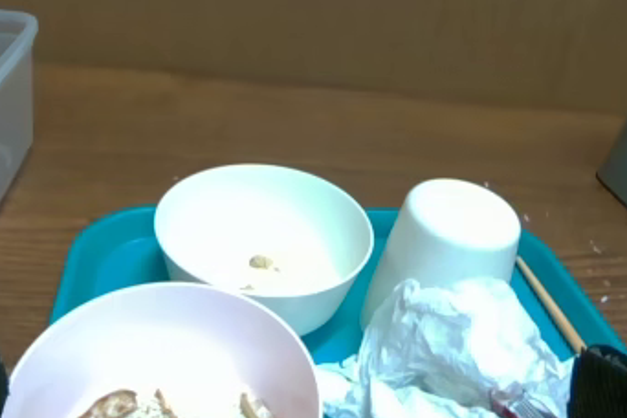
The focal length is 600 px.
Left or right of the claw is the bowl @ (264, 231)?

left

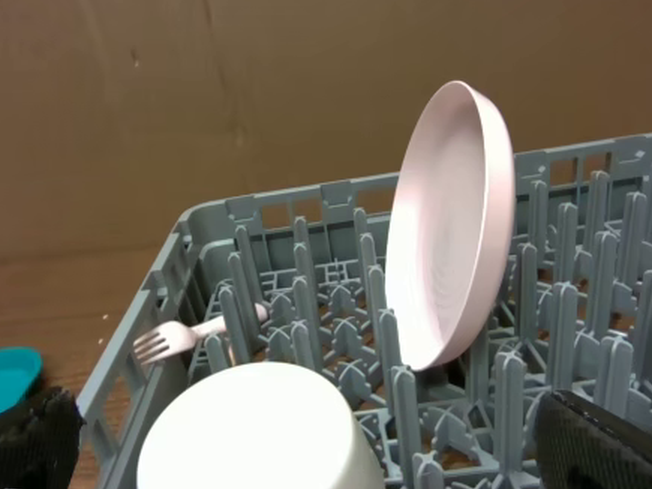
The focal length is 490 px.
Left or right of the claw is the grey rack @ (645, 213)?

right

